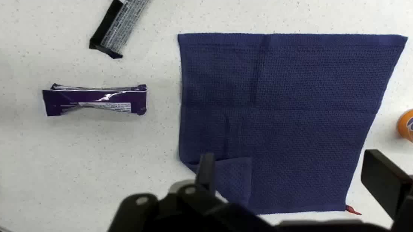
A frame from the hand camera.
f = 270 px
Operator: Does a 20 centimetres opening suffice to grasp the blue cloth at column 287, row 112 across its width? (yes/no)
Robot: No
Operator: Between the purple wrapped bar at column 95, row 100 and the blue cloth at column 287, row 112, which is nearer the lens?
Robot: The purple wrapped bar
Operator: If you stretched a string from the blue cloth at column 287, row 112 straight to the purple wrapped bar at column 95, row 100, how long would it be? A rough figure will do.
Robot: ~30 centimetres
